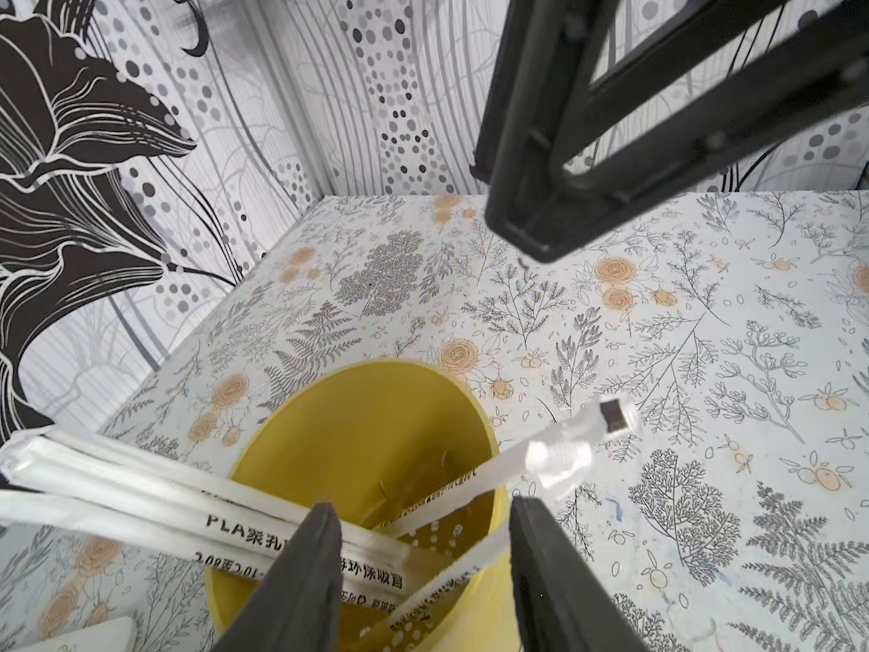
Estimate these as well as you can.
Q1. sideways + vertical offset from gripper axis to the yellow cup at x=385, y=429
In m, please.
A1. You'd move 0.019 metres to the left and 0.084 metres down.

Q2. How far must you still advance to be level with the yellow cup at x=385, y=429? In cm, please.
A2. 10.7 centimetres forward.

